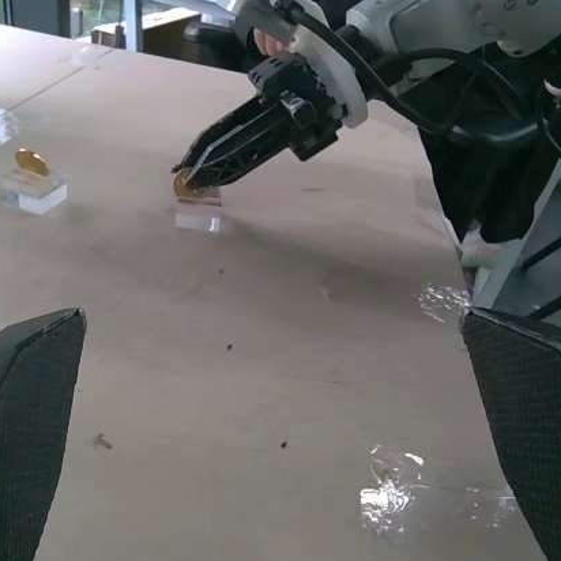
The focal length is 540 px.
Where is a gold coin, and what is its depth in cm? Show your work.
Location: (29, 161)
Edge pixels: (15, 155), (48, 167)
Size in the image = sqrt((48 - 15)^2 + (167 - 155)^2) = 35 px
Physical size ≈ 2.3 cm
Distance = focal length * physical size / size in the image = 540 * 2.3 / 35 = 35.5 cm
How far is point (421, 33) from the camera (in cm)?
30.7
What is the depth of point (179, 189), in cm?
36.9
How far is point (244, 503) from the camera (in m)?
0.197
